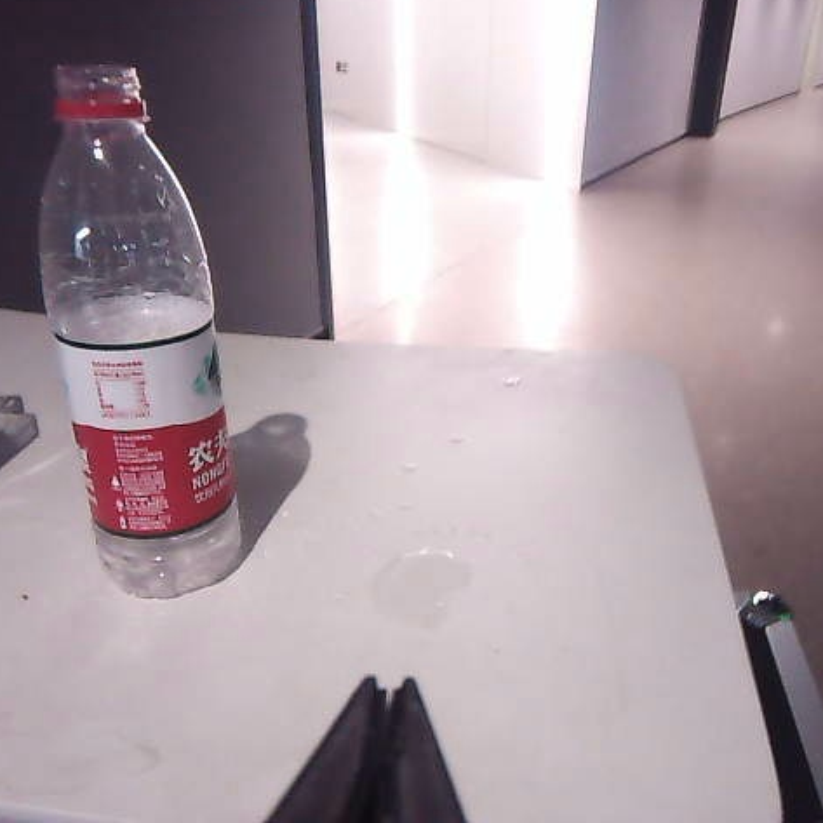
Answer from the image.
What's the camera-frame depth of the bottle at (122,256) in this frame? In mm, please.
308 mm

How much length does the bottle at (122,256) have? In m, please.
0.227 m

